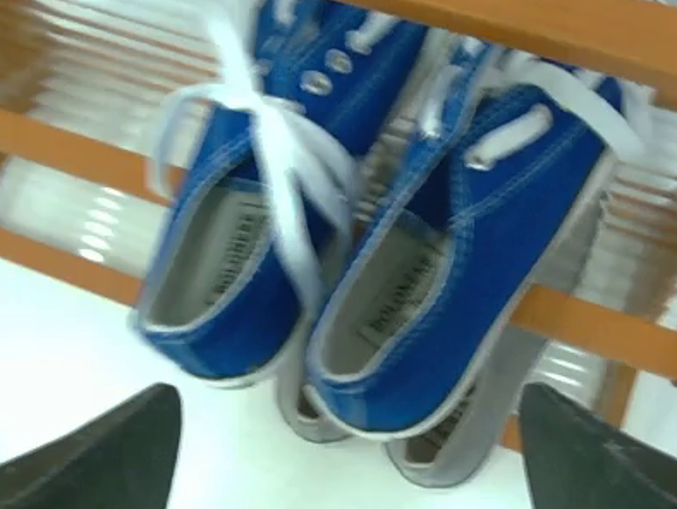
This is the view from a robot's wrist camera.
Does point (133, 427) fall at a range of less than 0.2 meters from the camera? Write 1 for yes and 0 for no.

1

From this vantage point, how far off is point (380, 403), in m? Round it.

0.24 meters

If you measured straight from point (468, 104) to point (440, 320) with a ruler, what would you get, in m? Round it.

0.08 meters

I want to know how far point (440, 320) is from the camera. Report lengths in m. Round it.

0.24 meters

